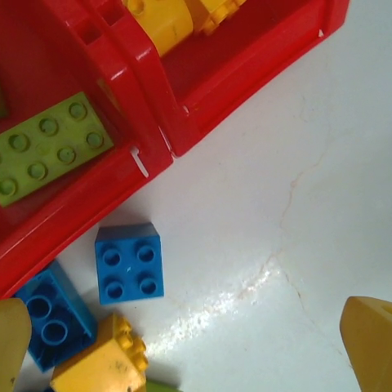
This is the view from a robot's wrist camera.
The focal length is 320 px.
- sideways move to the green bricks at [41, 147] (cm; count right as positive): -6.9
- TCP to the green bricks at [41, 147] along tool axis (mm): 81
